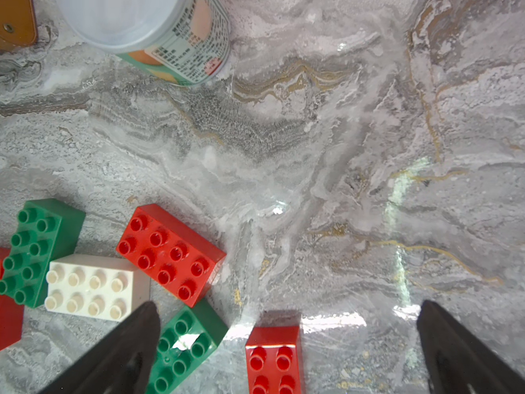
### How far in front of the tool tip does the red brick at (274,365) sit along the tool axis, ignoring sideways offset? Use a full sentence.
To be level with the red brick at (274,365), the gripper must still advance 0.03 metres.

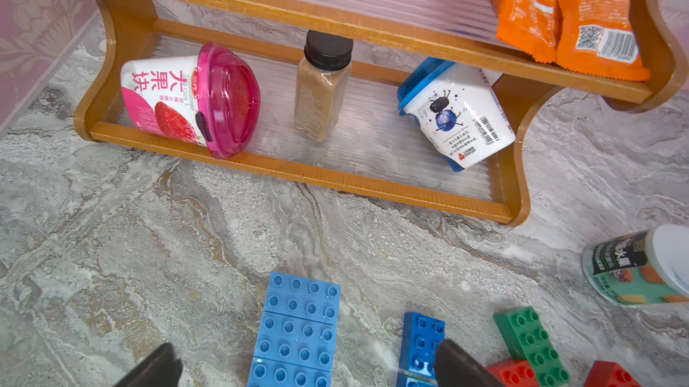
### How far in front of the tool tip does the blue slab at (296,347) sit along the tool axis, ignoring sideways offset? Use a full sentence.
To be level with the blue slab at (296,347), the gripper must still advance 0.08 metres.

